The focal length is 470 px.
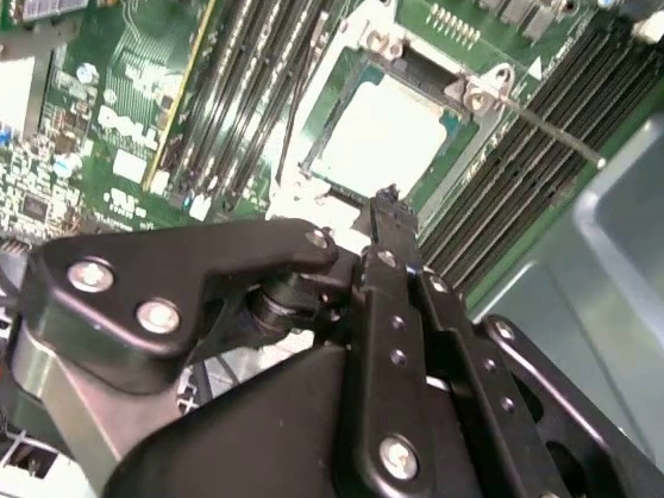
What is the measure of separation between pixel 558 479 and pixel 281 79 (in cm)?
16.9

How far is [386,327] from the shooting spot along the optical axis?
9.0cm

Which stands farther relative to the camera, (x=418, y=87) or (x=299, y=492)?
(x=418, y=87)

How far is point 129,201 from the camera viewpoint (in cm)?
23.0

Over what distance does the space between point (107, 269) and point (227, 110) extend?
5.53 inches

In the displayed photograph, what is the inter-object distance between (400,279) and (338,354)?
36 millimetres

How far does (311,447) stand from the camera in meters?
0.066

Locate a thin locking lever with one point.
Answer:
(550, 130)

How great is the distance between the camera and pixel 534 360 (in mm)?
110

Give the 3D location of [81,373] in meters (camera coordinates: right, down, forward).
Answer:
(-0.035, 0.017, 0.066)

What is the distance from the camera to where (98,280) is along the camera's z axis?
70mm

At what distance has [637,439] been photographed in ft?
0.453

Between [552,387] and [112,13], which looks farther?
[112,13]

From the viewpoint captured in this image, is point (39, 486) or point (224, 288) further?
point (39, 486)

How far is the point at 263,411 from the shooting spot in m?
0.068

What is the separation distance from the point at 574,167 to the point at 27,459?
294 millimetres

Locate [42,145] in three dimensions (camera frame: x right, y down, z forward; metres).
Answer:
(-0.131, -0.046, 0.216)

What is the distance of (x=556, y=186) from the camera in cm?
20.8
